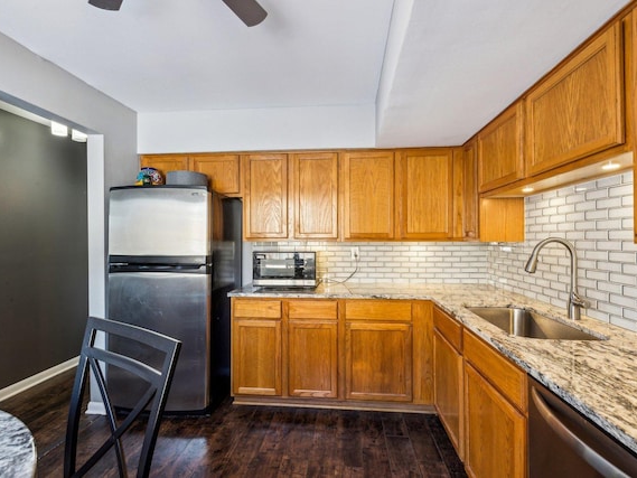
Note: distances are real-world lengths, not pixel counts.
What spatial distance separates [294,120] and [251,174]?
60 centimetres

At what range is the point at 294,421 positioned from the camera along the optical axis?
2.38 meters

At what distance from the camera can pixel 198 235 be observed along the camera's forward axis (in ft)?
7.90

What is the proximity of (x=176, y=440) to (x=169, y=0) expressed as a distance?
8.34ft

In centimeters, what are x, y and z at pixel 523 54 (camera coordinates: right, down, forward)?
(87, -79, 140)

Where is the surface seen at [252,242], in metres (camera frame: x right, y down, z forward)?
(-0.62, 0.03, 3.08)

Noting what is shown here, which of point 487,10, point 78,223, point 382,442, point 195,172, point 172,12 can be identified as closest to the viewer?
point 487,10

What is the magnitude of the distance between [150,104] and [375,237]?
221 cm

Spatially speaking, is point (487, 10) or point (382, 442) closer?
point (487, 10)

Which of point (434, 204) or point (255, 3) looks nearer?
point (255, 3)

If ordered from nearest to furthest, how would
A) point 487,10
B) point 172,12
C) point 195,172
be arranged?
point 487,10, point 172,12, point 195,172

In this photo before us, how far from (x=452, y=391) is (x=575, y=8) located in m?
1.93

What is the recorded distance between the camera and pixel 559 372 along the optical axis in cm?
106

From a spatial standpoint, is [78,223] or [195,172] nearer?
[195,172]

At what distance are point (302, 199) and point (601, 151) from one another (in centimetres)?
200

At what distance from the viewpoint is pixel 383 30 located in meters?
1.76

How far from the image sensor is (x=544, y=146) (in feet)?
5.24

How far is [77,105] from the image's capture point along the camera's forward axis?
231cm

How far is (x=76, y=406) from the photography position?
1.08 m

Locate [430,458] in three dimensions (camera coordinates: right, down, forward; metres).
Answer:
(0.67, 1.31, 1.96)

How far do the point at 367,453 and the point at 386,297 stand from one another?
3.31 ft

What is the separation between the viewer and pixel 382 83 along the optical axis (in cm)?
216

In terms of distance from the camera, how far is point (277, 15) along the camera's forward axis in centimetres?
166
